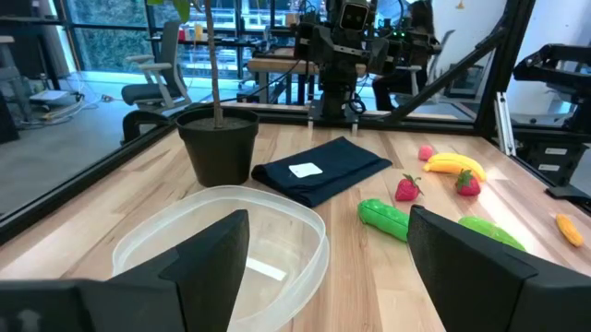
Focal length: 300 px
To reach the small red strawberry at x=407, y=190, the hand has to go right.
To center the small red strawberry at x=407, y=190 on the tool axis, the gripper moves 14.7 centimetres to the right and 12.1 centimetres down.
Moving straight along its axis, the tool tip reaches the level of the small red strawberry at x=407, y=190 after 30.0 centimetres.
